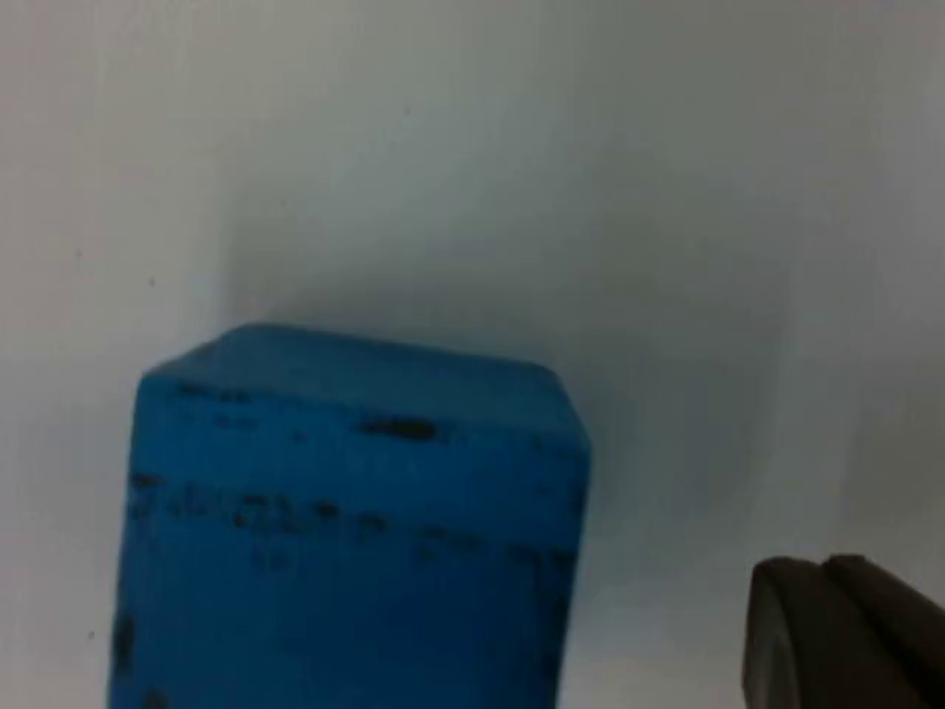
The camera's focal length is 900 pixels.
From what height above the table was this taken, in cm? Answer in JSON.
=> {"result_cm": 14.9}
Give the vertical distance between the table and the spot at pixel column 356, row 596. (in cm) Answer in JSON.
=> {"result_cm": 5.1}
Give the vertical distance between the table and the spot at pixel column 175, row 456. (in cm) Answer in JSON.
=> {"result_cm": 5.1}
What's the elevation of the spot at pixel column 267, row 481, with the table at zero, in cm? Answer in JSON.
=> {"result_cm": 5.1}
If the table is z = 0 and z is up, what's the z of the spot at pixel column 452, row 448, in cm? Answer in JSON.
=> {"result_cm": 5.0}
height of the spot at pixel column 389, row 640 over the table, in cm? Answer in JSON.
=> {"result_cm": 5.1}
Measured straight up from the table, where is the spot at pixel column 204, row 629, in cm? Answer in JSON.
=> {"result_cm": 5.1}
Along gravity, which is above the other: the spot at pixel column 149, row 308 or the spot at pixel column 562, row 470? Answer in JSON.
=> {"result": "spot at pixel column 562, row 470"}
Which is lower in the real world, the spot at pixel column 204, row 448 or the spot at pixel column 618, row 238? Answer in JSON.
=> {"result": "spot at pixel column 618, row 238"}
